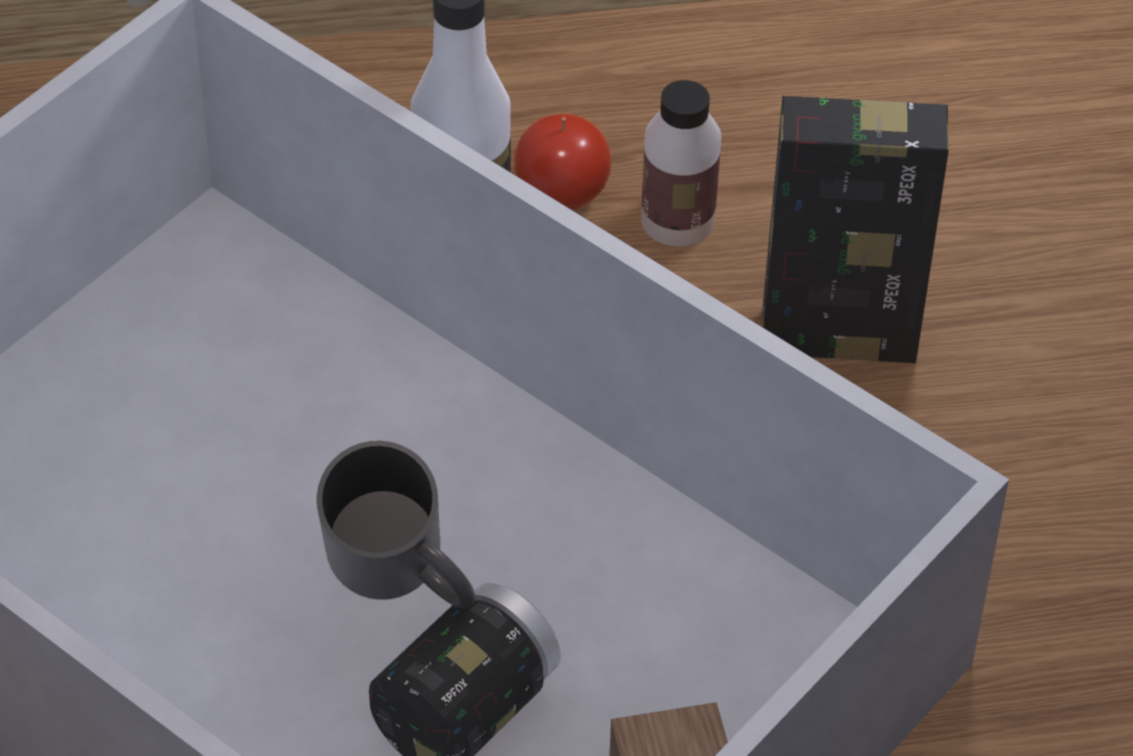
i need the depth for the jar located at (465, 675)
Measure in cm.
About 169cm from the camera.
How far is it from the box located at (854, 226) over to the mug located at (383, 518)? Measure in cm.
Around 33cm.
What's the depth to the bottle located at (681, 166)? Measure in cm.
Looks like 193cm.
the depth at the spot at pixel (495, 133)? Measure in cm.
Around 186cm.
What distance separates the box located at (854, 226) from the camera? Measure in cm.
Somewhere near 184cm.
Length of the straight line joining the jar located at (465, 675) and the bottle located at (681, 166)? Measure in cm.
That's roughly 40cm.
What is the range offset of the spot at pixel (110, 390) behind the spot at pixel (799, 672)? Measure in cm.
Approximately 33cm.
